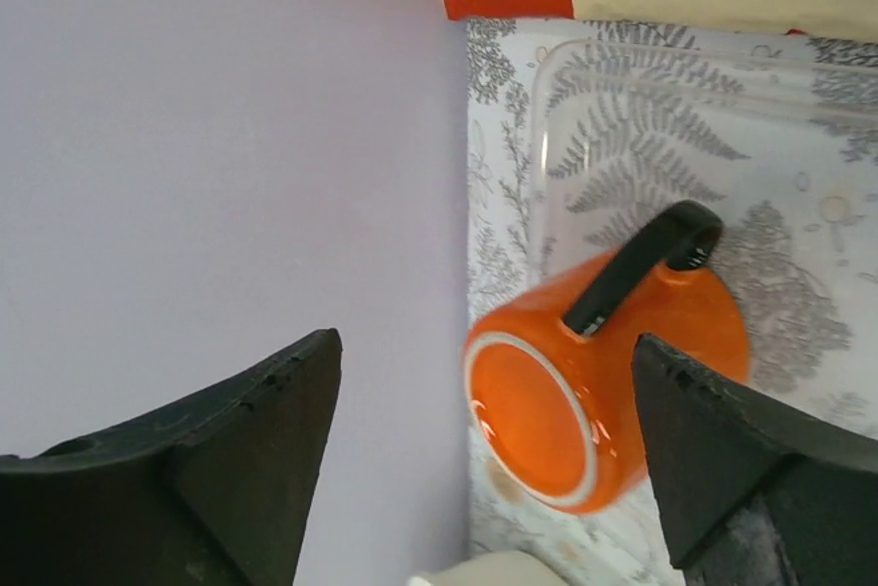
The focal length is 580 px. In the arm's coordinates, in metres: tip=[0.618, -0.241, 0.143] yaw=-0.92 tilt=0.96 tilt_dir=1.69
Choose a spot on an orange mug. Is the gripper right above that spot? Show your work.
Orange mug: pixel (549, 345)
Going straight down, the gripper lands at: (728, 238)
Error right in the picture ≈ -0.013 m
Error up in the picture ≈ -0.022 m
Picture right, in the arm's axes = (cos(yaw), sin(yaw)) = (cos(-0.92), sin(-0.92)) = (0.606, -0.796)
Picture up, in the arm's axes = (-sin(yaw), cos(yaw)) = (0.796, 0.606)
Move = error right × picture right + error up × picture up = -0.013 × (0.606, -0.796) + (-0.022) × (0.796, 0.606) = (-0.025, -0.003) m
New position = tip + move = (0.618, -0.241) + (-0.025, -0.003) = (0.593, -0.244) m
Distance to move = √((-0.025)² + (-0.003)²) = 0.025 m
Lined up (within 0.02 m)? 0.025 ≥ 0.02, so no
